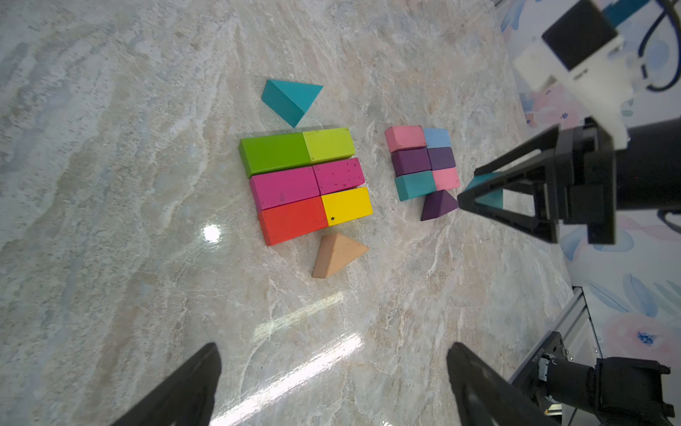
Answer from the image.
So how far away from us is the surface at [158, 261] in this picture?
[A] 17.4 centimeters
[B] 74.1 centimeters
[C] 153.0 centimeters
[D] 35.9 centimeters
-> A
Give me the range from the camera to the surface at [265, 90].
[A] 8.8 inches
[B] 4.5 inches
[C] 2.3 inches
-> A
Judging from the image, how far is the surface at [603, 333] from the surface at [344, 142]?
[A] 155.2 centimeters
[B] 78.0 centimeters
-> B
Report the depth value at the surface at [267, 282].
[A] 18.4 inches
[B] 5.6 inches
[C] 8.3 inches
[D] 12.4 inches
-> C
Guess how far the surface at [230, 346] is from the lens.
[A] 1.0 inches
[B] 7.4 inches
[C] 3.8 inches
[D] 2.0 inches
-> B
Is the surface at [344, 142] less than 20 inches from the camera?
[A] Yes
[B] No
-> A
